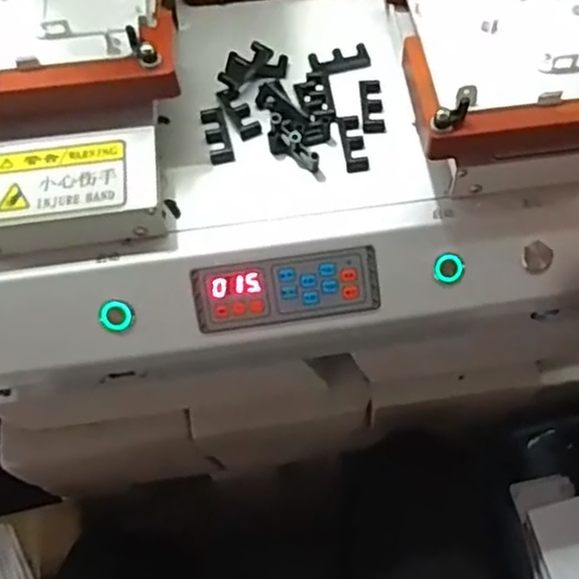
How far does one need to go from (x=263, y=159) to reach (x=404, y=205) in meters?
0.10

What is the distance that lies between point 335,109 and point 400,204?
0.09 meters

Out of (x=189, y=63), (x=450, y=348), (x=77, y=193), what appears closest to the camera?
(x=77, y=193)

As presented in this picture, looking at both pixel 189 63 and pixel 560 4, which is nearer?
pixel 560 4

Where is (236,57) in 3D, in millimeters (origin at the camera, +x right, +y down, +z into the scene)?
(-36, -168, 505)

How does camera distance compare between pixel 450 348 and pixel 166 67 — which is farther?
pixel 450 348

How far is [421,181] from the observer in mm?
445

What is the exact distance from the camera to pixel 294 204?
1.474 ft

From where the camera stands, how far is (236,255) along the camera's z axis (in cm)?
43.4

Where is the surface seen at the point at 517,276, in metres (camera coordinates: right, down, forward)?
(0.153, -0.009, 0.440)

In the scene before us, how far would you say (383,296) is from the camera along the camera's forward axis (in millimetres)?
437

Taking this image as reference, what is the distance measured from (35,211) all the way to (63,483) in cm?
47.8

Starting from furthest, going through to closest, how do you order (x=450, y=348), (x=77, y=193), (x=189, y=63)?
(x=450, y=348), (x=189, y=63), (x=77, y=193)

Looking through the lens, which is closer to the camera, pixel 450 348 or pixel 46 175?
pixel 46 175

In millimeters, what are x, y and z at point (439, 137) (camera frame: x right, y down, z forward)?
(88, -88, 389)

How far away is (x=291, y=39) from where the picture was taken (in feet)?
1.67

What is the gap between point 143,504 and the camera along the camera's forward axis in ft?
3.15

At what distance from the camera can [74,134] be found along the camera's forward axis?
0.45 metres

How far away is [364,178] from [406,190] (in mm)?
29

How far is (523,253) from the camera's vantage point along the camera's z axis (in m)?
0.43

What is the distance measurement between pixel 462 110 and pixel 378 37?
0.512ft

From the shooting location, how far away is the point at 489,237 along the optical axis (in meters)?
0.43

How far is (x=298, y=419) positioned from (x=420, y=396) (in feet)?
0.46
